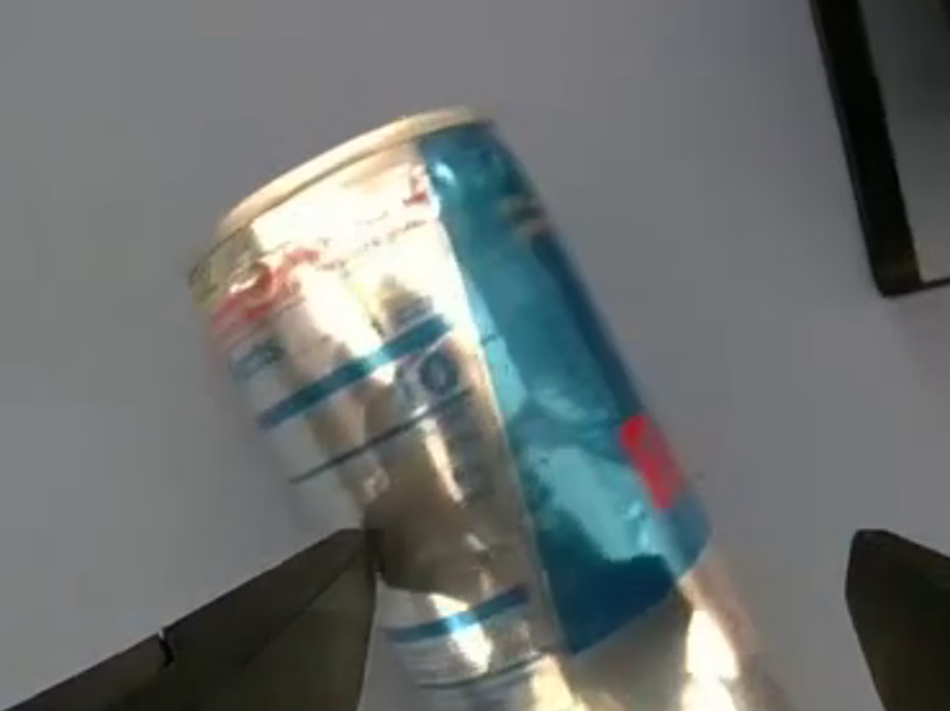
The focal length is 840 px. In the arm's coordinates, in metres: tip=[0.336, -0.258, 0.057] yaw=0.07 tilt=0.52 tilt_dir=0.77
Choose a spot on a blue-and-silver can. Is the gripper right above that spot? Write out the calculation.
Blue-and-silver can: at (476, 442)
Where the gripper would land: (612, 564)
Offset right in the image ≈ -0.018 m
Offset up in the image ≈ 0.016 m
Image right, in the arm's axes = (cos(yaw), sin(yaw)) = (cos(0.07), sin(0.07)) = (0.998, 0.070)
Image up, in the arm's axes = (-sin(yaw), cos(yaw)) = (-0.070, 0.998)
Move = offset right × image right + offset up × image up = -0.018 × (0.998, 0.070) + 0.016 × (-0.070, 0.998) = (-0.019, 0.015) m
Target = tip + move = (0.336, -0.258) + (-0.019, 0.015) = (0.317, -0.243) m
Distance to move = √((-0.019)² + 0.015²) = 0.024 m
Lined up (within 0.02 m)? 0.024 ≥ 0.02, so no
